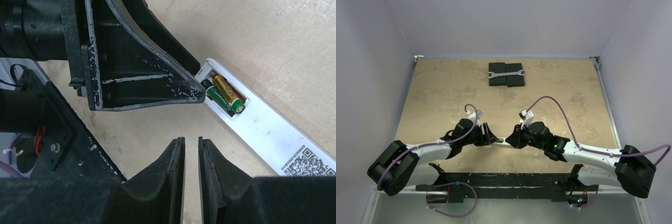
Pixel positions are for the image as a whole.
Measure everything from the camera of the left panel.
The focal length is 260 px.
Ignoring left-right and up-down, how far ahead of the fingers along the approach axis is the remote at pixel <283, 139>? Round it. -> 3 centimeters
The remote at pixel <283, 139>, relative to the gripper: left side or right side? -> right
